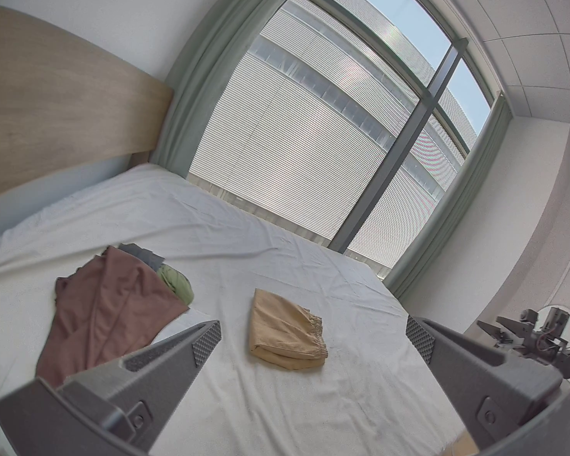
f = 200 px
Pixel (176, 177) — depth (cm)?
117.3 cm.
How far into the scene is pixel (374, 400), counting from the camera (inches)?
17.9 in.
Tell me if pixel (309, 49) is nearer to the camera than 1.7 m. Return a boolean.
True
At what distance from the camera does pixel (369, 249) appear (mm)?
1780 mm.
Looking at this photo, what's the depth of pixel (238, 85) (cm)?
115.5 cm.
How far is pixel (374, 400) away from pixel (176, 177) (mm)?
1458 mm.
